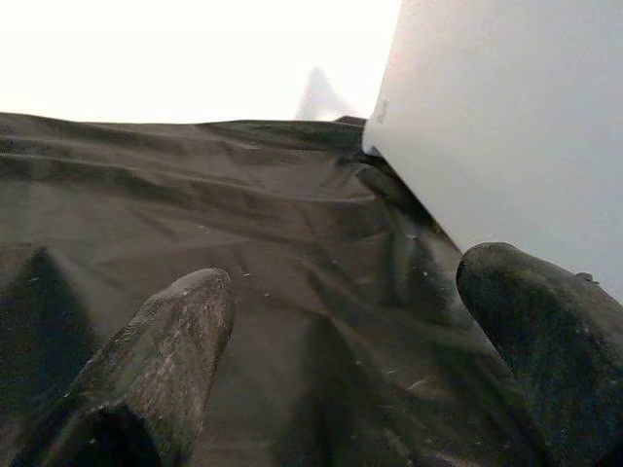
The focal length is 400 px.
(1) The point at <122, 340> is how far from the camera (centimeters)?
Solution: Estimated at 6.6 cm.
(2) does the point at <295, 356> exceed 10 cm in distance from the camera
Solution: yes
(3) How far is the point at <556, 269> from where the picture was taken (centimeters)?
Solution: I'd estimate 7.7 cm.
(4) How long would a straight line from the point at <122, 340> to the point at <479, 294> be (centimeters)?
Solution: It comes to 7.6 cm.
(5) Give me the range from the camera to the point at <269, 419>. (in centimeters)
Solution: I'd estimate 15.7 cm.
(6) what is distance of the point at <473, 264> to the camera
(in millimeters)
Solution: I'd say 96 mm.
